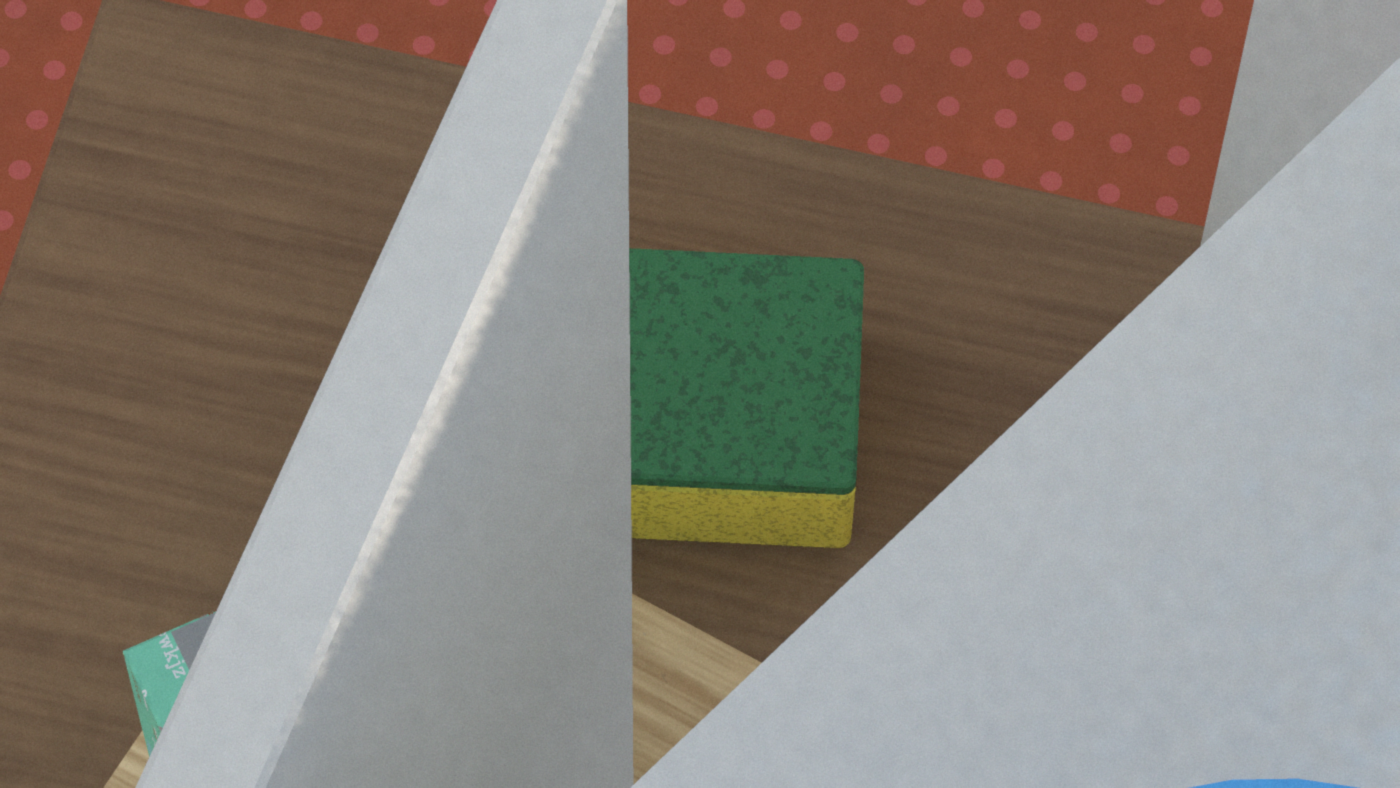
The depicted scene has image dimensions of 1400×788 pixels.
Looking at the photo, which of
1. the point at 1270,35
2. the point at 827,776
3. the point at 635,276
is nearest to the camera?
the point at 827,776

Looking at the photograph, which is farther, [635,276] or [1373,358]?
[635,276]

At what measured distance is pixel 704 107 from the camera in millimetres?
2364

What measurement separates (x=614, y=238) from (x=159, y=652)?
0.447 m

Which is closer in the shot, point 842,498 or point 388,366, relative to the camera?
point 388,366

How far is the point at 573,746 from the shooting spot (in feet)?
2.531

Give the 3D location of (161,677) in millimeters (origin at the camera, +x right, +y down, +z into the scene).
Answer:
(-120, 63, 1080)

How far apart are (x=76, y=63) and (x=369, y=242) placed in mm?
1122

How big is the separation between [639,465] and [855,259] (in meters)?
0.080

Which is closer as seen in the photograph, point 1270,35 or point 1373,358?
point 1373,358

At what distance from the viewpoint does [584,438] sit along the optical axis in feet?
2.253

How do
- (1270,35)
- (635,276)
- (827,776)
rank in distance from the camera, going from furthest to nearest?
(635,276), (1270,35), (827,776)

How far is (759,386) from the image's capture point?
1.215 meters

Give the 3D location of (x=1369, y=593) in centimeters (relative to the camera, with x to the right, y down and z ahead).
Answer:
(7.9, 2.3, 56.9)

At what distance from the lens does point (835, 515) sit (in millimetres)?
1219

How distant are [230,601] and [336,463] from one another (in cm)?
2.1

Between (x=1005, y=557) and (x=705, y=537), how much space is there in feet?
2.183

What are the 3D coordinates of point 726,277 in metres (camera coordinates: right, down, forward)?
(0.007, -0.030, 1.229)

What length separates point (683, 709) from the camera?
1.219m

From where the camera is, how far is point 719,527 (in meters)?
1.229

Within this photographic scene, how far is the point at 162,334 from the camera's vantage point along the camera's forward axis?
1265 millimetres

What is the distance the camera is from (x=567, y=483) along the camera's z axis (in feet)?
2.249

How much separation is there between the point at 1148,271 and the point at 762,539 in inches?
5.12
